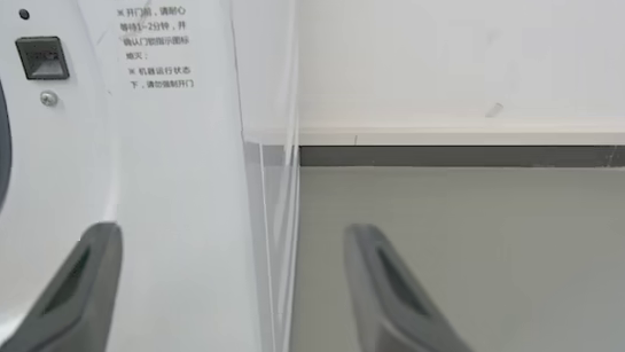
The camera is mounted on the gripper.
1. What is the distance between the camera and the spot at (619, 306)? I need it in cm.
Roughly 78.1 centimetres.
2. How far from the spot at (448, 86) is the spot at (354, 214)? I need it in cm.
It comes to 24.9 centimetres.
3. Along the viewing direction, how far away is the spot at (100, 26)? I need it in cm.
Around 23.9 centimetres.
4. Compute the depth of the spot at (353, 85) in camera coordinates. I need it in cm.
94.2 centimetres.
5. Is the spot at (424, 149) further away from the camera than the spot at (104, 137)? (yes/no)
yes
6. Camera-to-spot at (354, 214) range? I need it in cm.
About 93.3 centimetres.
7. For the log: distance between the spot at (104, 137) and the spot at (353, 85)? I need it in cm.
About 68.9 centimetres.
